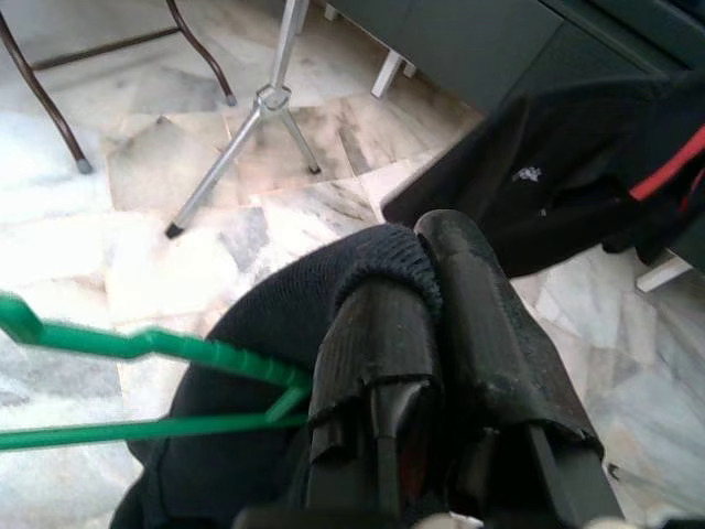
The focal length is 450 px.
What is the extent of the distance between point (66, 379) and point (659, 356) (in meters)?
1.510

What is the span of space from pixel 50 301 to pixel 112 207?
0.242m

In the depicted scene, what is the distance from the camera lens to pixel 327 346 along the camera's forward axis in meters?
0.063

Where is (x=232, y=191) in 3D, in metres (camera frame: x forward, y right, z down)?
(1.110, -0.299, -0.168)

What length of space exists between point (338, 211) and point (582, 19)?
29.03 inches

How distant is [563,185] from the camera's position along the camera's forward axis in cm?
57.8

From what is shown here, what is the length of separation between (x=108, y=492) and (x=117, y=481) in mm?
18

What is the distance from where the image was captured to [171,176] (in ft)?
3.514

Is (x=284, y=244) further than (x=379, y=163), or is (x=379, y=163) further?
(x=379, y=163)

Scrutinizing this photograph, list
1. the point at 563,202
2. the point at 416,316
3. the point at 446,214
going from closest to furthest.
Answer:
the point at 416,316, the point at 446,214, the point at 563,202

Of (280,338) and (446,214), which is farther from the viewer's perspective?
(280,338)

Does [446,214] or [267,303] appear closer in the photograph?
[446,214]

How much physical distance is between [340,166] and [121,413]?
83.6cm

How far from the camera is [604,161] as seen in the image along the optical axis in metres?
0.539

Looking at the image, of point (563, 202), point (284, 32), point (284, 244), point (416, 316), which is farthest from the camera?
point (284, 244)

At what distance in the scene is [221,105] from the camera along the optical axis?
127.1cm

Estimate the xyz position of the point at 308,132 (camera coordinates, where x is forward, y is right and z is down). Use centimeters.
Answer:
(133.9, -13.5, -37.7)

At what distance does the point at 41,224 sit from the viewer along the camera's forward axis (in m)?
0.900

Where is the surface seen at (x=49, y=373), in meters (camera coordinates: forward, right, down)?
(0.766, -0.523, 0.194)

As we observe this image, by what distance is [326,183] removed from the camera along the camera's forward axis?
1.244m

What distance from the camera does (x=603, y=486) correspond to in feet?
0.208

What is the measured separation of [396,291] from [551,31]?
1.277 metres

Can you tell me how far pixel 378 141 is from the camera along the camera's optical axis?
4.712ft
